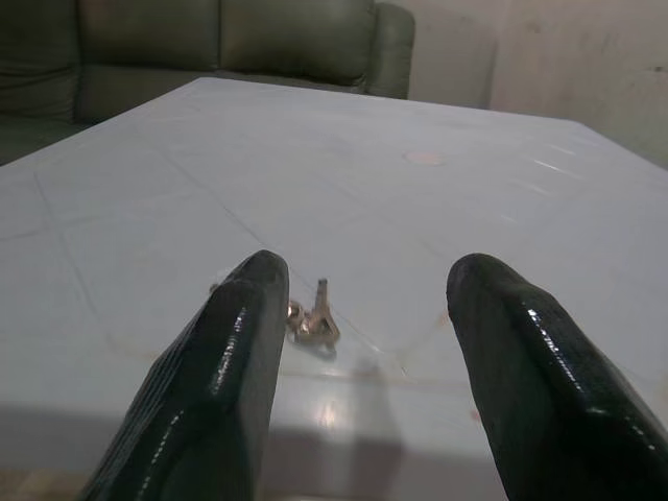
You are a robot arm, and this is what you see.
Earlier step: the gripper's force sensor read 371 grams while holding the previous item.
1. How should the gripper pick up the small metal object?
Line the fingers up on either side of it, lower them close to the surface, and close gently.
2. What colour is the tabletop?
White or pale grey
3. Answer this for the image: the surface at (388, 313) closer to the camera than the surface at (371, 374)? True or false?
False
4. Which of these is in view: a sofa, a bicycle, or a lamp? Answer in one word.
Sofa
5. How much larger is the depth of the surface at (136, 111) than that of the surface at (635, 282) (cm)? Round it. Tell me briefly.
That's about 25 cm.
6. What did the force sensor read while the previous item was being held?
The force sensor read 371 grams.
